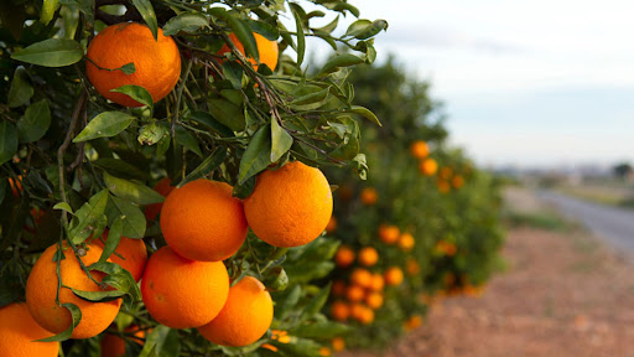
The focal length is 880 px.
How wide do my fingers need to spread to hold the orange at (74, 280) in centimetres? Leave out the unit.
7.9
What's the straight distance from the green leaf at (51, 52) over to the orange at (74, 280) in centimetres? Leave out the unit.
19.2
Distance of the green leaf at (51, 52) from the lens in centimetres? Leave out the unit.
73.9
